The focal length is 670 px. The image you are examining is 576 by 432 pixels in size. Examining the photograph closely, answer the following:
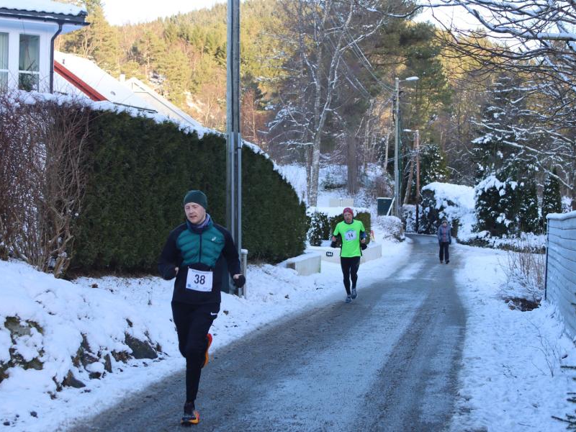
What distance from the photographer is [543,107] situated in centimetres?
1014

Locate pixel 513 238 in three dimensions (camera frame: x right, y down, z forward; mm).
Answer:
(12148, 1224, 36204)

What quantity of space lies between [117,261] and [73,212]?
1325mm

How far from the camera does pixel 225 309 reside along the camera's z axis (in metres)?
10.4

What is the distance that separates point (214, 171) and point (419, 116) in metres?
45.7

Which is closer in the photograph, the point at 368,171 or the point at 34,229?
the point at 34,229

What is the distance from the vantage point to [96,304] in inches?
290

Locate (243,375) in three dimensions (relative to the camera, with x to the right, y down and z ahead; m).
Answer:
(-0.45, 1.58, 6.68)

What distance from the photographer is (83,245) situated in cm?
922

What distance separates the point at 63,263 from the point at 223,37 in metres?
72.9

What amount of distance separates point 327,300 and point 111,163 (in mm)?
5326

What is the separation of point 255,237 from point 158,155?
4.78 metres

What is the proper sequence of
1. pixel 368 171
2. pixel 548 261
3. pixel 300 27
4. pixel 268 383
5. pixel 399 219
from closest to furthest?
1. pixel 268 383
2. pixel 548 261
3. pixel 300 27
4. pixel 399 219
5. pixel 368 171

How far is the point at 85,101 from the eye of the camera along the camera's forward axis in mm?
8986

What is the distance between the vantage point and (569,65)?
707 centimetres

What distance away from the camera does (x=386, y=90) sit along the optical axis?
4302 centimetres

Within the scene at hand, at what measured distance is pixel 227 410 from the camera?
17.9ft

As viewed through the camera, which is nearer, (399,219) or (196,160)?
(196,160)

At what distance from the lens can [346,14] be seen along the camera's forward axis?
1328 inches

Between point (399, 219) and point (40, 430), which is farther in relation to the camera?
point (399, 219)

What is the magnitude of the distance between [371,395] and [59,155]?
478 centimetres

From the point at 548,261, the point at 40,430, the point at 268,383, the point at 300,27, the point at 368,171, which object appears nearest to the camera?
the point at 40,430

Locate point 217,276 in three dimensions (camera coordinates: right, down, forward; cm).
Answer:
(-60, 51, 567)
